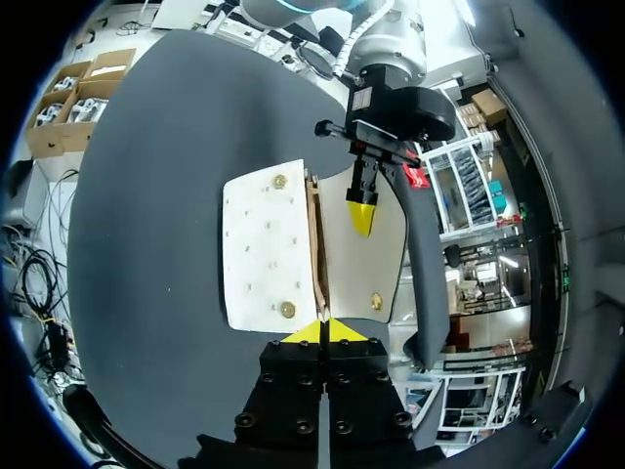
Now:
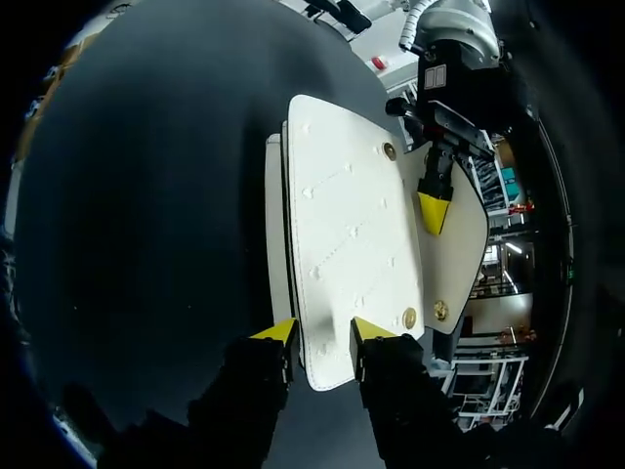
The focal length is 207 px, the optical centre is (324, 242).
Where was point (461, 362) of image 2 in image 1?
[455, 376]
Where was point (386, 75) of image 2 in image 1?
hidden
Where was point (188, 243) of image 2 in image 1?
[170, 216]
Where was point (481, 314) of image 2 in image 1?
[479, 329]
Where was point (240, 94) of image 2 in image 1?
[205, 138]
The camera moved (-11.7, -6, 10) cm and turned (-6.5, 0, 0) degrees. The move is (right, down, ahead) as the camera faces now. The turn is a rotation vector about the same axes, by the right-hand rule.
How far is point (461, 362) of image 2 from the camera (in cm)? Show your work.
Same point in image 1: (455, 376)
Lens distortion: too large to triangulate
Estimated depth ≈ 209.6 cm
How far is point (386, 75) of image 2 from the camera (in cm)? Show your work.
Same point in image 1: hidden, so can't triangulate
Estimated depth ≈ 245.3 cm
